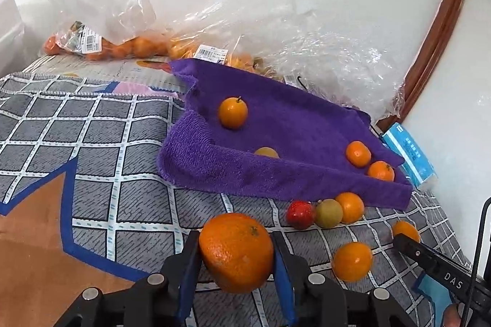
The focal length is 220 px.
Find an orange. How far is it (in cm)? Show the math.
Location: (236, 251)
Edges: (203, 262), (272, 243)
Span in the image = √((272 - 203)² + (262 - 243)²) = 72 px
Physical span ≈ 3.3 cm
Depth = focal length × physical span / span in the image = 220 × 3.3 / 72 = 10.1 cm
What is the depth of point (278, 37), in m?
0.367
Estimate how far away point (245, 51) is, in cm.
36.7
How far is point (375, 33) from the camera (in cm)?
41.8
